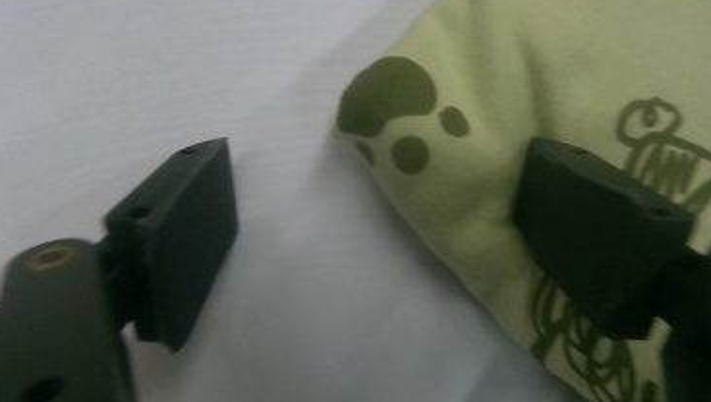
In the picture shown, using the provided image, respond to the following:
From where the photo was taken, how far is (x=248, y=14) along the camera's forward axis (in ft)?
0.384

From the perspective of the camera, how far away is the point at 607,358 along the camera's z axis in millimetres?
78

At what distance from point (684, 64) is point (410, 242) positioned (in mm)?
78

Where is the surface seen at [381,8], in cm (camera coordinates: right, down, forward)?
(0.8, -5.8, 12.6)

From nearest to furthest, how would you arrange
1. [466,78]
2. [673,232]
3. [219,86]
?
[673,232]
[466,78]
[219,86]

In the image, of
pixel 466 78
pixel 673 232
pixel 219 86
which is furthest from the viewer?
pixel 219 86

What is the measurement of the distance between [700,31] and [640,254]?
81mm

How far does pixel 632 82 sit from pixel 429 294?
6.8cm

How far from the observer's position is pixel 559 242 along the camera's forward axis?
0.254 ft

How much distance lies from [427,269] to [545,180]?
40 mm

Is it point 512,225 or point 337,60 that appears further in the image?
point 337,60

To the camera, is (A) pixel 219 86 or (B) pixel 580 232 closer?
(B) pixel 580 232

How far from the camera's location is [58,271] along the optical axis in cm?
5.9

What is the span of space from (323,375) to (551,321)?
0.168 ft

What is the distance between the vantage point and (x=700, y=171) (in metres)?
0.086

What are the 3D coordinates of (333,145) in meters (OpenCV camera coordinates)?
(-0.006, -0.015, 0.112)

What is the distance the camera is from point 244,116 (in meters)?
0.109

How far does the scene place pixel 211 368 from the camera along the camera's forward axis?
0.092m

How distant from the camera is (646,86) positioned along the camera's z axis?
95mm

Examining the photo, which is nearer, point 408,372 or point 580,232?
point 580,232

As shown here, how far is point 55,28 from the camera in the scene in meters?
0.105

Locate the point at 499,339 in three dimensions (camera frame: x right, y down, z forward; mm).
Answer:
(37, 35, 107)

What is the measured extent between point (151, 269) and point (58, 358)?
1.9cm
